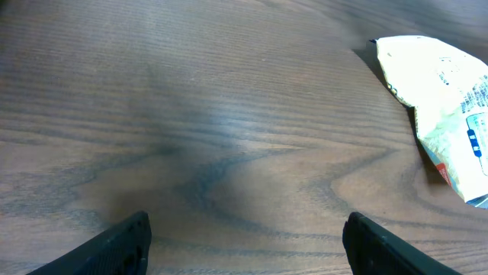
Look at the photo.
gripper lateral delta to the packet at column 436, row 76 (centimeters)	right by 22
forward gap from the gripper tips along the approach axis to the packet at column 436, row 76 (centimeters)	22
